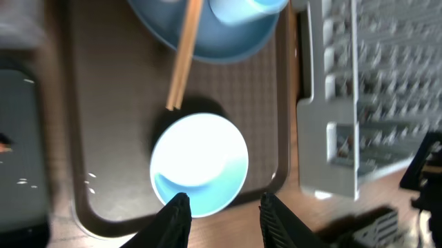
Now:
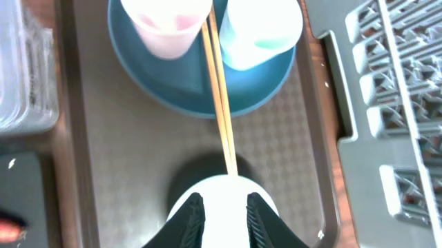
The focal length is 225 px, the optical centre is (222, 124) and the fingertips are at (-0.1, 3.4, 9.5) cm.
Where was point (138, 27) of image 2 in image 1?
out of view
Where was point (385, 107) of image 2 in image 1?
[338, 76]
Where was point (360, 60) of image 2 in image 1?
[327, 36]
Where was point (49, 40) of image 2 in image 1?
out of view
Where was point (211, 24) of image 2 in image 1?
out of view
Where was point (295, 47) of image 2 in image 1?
[278, 13]
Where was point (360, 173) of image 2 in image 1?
[310, 128]
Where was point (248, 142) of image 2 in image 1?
[226, 92]
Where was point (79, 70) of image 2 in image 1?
out of view
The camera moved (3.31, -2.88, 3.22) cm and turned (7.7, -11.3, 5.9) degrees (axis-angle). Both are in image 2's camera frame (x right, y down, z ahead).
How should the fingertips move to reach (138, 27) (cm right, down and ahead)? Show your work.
In image 1: out of view, so can't triangulate
Estimated depth ≈ 19.0 cm
Right of the camera ≈ -7.2 cm
Down from the camera ≈ -8.3 cm
Offset = (right, down, depth) - fingertips = (-7.2, -8.3, 19.0) - (-0.1, 3.4, 9.5) = (-7.1, -11.7, 9.5) cm
Between the fingers? no
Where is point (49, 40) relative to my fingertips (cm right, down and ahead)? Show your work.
In image 1: out of view, so can't triangulate
Estimated depth ≈ 22.7 cm
Right of the camera ≈ -17.7 cm
Down from the camera ≈ -8.6 cm
Offset = (right, down, depth) - fingertips = (-17.7, -8.6, 22.7) - (-0.1, 3.4, 9.5) = (-17.6, -12.0, 13.2) cm
Between the fingers? no
